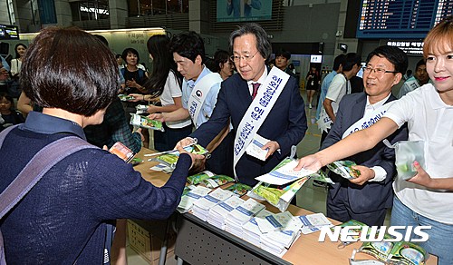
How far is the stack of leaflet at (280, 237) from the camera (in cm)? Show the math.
Edges: (257, 224), (300, 224)
Actual span ≈ 19.8 cm
Span in pixels = 300 - 257 = 43 px
Focal length ≈ 270 px
Distance = focal length · actual span / span in pixels = 270 · 19.8 / 43 = 124.3 cm
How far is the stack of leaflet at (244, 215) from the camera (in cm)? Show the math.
Edges: (254, 200), (229, 232)
Actual span ≈ 20.3 cm
Span in pixels = √((254 - 229)² + (232 - 200)²) = 41 px
Distance = focal length · actual span / span in pixels = 270 · 20.3 / 41 = 133.7 cm
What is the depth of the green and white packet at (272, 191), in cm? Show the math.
Edges: (254, 198), (294, 159)
Actual span ≈ 20.3 cm
Span in pixels = √((294 - 254)² + (198 - 159)²) = 56 px
Distance = focal length · actual span / span in pixels = 270 · 20.3 / 56 = 97.9 cm
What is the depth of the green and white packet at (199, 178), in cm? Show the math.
Edges: (187, 182), (213, 173)
Actual span ≈ 17.7 cm
Span in pixels = √((213 - 187)² + (182 - 173)²) = 28 px
Distance = focal length · actual span / span in pixels = 270 · 17.7 / 28 = 170.7 cm
